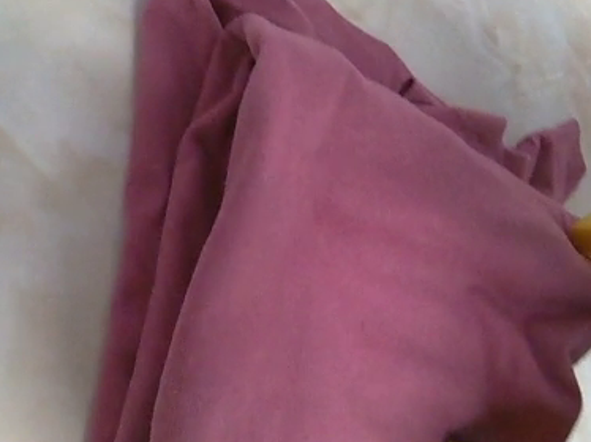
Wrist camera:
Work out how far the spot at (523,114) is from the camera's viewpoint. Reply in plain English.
295 millimeters, roughly.

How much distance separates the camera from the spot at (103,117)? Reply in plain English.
Around 163 millimeters.

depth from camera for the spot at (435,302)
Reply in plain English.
190 millimeters or so.

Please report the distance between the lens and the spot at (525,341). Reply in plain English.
Estimated at 208 millimeters.

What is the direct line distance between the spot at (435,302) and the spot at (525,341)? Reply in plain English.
Looks like 40 millimeters.

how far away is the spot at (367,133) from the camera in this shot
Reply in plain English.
It's about 168 millimeters away.

